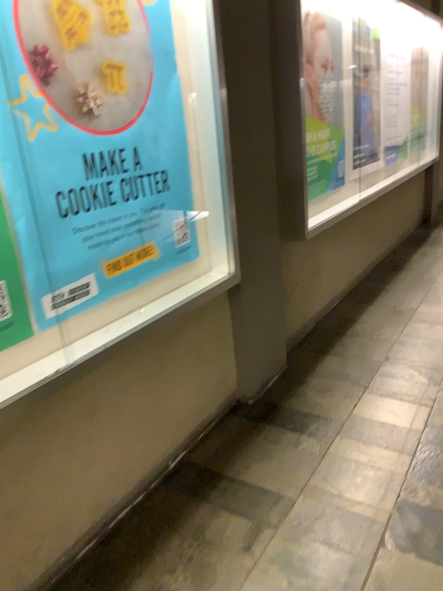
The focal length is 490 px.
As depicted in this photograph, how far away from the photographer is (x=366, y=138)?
394 cm

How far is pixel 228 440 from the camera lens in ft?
7.54

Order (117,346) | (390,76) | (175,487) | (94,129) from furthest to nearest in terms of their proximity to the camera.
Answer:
(390,76), (175,487), (117,346), (94,129)

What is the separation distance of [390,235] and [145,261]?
11.7ft

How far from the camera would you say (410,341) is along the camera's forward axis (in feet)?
9.98

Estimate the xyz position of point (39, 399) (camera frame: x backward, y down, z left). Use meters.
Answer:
(-1.52, 0.34, 0.56)

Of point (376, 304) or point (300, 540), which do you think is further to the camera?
point (376, 304)

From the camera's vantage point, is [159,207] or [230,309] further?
[230,309]

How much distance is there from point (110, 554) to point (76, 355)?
0.80m

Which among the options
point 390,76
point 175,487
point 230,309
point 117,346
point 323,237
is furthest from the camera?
point 390,76

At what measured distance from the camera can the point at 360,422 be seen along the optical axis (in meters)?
2.35

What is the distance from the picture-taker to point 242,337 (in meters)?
2.49

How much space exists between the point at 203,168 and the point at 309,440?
1.30 metres

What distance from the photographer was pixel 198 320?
7.39 feet

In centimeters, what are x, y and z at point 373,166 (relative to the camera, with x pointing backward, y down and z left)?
(-411, -103, -129)

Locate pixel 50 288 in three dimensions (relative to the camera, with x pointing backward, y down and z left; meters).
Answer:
(-1.49, 0.00, 0.52)

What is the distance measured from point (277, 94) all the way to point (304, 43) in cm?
43

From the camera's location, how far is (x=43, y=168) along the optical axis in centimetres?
141

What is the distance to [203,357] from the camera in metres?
2.32

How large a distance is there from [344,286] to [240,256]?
1.86 meters

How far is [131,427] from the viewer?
6.31 ft

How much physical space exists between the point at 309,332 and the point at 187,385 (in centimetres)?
136

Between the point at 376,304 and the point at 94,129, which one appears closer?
the point at 94,129
